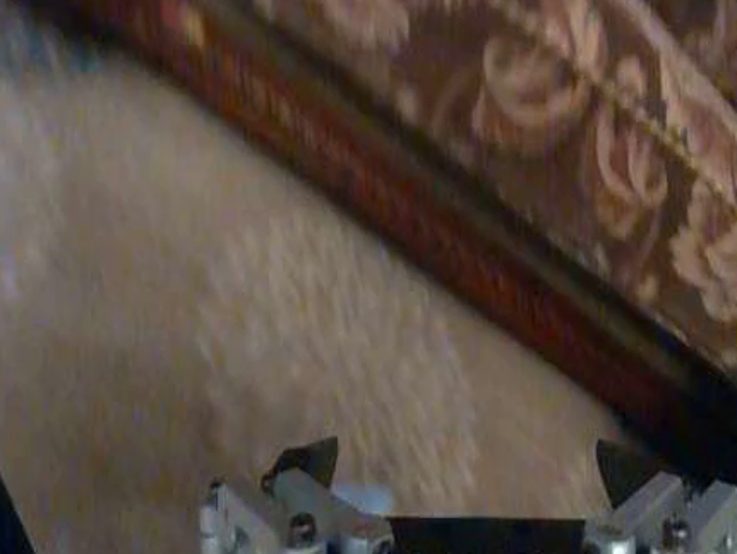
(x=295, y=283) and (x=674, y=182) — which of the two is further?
(x=295, y=283)

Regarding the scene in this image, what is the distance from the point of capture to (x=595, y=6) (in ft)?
2.17

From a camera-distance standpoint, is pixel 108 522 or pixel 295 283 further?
pixel 295 283

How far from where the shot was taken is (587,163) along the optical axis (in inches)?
27.40

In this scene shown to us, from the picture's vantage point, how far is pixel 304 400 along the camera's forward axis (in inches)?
30.34

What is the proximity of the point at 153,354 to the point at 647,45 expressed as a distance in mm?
682

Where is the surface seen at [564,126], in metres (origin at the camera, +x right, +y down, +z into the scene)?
(0.248, -0.143, 0.680)

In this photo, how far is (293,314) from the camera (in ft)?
2.72

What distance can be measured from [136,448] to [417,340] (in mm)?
447

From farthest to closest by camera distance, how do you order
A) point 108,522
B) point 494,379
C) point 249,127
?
point 494,379 → point 249,127 → point 108,522

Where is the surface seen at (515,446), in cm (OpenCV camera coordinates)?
(25.1, 21.7, 93.2)

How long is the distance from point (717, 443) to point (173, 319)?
990mm

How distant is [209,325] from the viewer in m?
0.76

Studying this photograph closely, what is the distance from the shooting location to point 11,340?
626 mm

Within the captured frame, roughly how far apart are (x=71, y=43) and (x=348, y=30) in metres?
0.45

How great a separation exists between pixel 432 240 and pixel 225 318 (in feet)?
1.07

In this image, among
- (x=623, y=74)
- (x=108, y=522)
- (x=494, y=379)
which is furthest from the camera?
(x=494, y=379)

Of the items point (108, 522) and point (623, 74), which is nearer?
point (108, 522)

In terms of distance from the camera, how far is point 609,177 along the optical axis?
700 mm

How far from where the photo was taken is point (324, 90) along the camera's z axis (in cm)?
80.5

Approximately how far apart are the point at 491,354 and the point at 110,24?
705 millimetres

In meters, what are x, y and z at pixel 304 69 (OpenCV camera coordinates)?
(-0.086, -0.217, 0.794)

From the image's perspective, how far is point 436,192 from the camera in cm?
86.1
